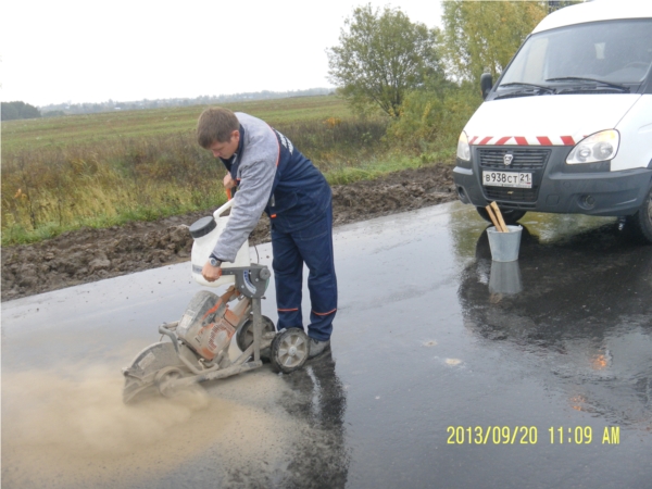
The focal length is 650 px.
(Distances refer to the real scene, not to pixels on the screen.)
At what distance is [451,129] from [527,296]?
594 inches

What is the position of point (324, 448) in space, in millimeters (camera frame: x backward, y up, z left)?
(-3619, -1130, 9)

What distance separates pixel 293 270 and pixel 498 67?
16.6 metres

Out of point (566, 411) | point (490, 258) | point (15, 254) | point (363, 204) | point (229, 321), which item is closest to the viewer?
point (566, 411)

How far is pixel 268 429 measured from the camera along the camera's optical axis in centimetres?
385

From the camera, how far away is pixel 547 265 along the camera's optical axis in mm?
6484

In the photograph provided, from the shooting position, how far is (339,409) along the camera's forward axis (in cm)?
405

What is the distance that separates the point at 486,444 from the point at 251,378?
1.73 m

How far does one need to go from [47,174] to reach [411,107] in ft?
39.1

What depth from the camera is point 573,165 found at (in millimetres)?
6422

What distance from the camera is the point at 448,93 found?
74.3 feet

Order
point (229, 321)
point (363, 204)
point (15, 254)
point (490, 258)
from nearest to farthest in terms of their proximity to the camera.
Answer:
point (229, 321) < point (490, 258) < point (15, 254) < point (363, 204)

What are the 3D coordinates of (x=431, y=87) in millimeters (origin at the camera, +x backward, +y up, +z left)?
(-25750, 6194, -4179)

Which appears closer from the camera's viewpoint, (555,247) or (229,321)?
(229,321)

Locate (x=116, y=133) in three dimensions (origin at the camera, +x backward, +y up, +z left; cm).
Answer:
(-4675, 798, 1498)

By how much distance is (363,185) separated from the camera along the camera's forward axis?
11.7 meters

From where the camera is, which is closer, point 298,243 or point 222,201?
point 298,243

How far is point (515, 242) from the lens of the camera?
660cm

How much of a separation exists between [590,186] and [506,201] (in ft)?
3.00

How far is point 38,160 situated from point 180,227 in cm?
1421

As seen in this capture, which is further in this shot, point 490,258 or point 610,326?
point 490,258

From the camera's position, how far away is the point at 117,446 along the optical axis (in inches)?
149

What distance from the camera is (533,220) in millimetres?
8492
